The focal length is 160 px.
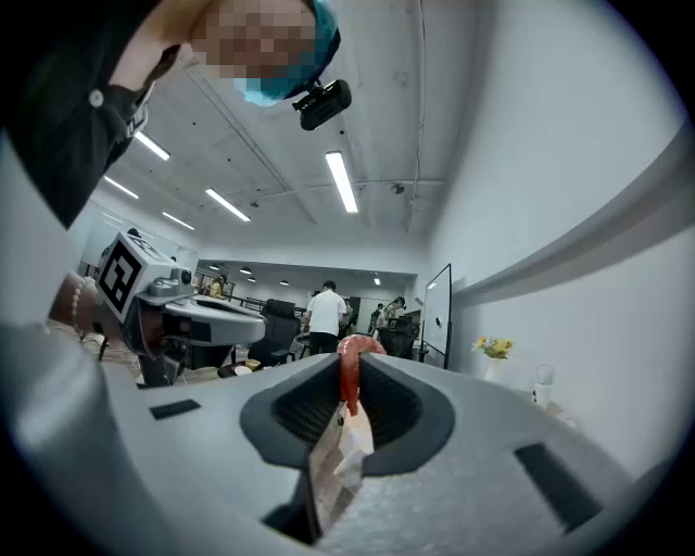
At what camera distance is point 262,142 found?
2034mm

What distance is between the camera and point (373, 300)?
18.187ft

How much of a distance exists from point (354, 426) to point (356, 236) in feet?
12.694

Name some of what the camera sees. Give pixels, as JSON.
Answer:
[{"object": "shrimp", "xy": [350, 379]}]

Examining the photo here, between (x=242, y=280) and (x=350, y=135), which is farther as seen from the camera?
(x=242, y=280)

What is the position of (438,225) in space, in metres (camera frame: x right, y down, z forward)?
(1.482, -0.821, 2.451)

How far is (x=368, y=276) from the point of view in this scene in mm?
5573

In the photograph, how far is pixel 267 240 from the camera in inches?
186.13

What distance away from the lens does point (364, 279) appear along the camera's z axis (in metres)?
5.594

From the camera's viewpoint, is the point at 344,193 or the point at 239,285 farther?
the point at 239,285

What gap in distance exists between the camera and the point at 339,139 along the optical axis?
1.958 metres

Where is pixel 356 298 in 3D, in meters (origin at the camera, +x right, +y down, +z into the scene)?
(0.281, 0.792, 5.535)

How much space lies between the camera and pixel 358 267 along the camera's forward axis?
3.804m

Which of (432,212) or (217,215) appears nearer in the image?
(432,212)

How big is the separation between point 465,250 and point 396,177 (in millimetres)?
1670

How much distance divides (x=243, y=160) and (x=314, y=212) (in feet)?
6.531

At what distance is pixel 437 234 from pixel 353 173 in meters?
1.747

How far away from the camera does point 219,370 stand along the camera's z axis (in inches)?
42.12
